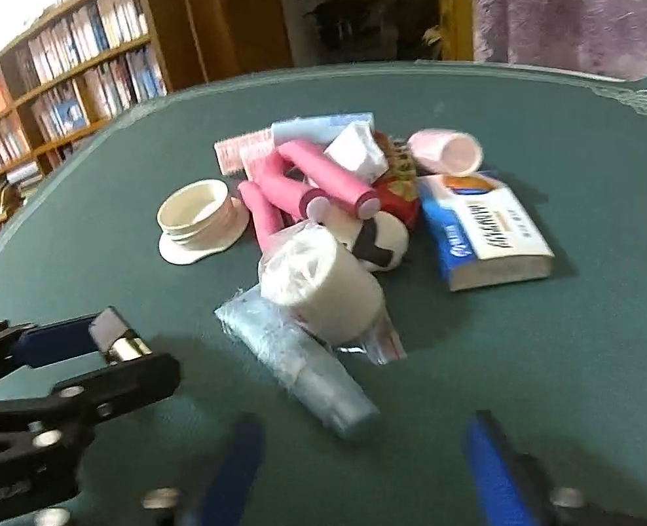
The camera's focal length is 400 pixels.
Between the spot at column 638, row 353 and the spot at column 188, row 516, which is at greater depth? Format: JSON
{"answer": "spot at column 638, row 353"}
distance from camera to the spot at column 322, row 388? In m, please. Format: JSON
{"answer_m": 0.143}
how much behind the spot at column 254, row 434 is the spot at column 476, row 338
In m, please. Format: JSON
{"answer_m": 0.063}
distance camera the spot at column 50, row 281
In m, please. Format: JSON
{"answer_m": 0.274}
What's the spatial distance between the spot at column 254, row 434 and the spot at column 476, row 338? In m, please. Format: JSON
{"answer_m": 0.108}
